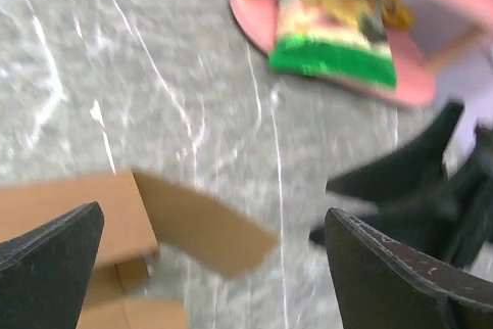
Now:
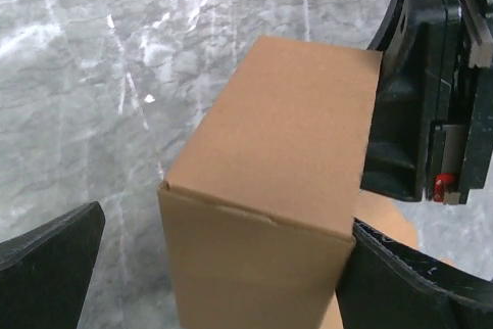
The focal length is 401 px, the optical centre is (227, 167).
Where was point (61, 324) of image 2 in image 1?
on the gripper
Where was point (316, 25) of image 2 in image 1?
[289, 198]
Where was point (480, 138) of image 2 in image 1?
moved
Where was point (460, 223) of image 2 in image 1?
out of view
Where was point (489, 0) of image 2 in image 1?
moved
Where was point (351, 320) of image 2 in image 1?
on the gripper
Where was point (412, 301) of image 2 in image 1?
on the gripper
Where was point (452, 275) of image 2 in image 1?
on the gripper
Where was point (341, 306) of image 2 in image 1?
on the gripper
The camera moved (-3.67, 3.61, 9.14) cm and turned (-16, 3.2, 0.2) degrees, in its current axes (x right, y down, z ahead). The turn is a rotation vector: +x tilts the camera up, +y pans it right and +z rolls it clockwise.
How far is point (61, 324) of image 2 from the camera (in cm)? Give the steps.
Match in image 1: it moves with the camera, so can't triangulate
Depth by eye ≈ 11.6 cm
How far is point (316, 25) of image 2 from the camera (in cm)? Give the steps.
Match in image 1: (289, 198)
Lens distortion: small
Corrected for the turn = (289, 198) rotated by (16, -3.2, -0.2) degrees = (267, 85)
Shift in y = 85 - 25 = 60 px
Pixels from centre = 85 - 167 = -82 px
Depth = (focal length · move down - pixels from centre · move ahead) / shift = (401 · 3.61 - (-82) · 9.14) / 60 = (1447.61 - (-749.48)) / 60 = 2197.09 / 60 = 36.6 cm
